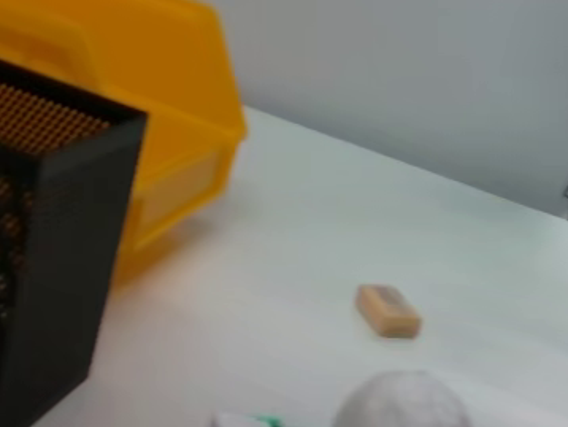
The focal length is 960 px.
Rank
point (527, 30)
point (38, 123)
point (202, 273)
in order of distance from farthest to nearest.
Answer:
point (527, 30) > point (202, 273) > point (38, 123)

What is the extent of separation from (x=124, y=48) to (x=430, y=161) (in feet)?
1.225

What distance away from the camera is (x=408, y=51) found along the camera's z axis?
2.630 ft

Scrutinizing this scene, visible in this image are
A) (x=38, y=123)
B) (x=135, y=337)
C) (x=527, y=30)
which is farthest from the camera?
(x=527, y=30)

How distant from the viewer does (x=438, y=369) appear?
46.2cm

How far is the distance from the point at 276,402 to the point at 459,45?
18.59 inches

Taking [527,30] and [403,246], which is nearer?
[403,246]

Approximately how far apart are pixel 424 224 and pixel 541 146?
203 millimetres

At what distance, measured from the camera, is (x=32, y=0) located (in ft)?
1.741

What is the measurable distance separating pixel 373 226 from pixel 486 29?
251 millimetres

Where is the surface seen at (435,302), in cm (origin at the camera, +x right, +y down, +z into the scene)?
(8.4, 4.9, 53.4)

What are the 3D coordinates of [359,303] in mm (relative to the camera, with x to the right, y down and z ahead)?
(39, 46, 497)

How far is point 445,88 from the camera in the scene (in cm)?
80.4

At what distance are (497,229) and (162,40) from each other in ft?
0.961

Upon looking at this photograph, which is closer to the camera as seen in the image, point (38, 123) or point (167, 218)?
point (38, 123)

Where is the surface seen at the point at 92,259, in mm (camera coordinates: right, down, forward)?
(-65, 16, 336)

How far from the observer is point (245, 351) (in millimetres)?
429

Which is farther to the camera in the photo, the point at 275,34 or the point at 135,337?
the point at 275,34

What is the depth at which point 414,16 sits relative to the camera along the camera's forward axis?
79.2cm

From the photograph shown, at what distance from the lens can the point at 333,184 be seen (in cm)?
67.9

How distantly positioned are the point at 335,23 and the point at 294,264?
0.337 m

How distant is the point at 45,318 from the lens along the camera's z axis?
31.9cm

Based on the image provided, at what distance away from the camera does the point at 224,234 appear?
545 millimetres
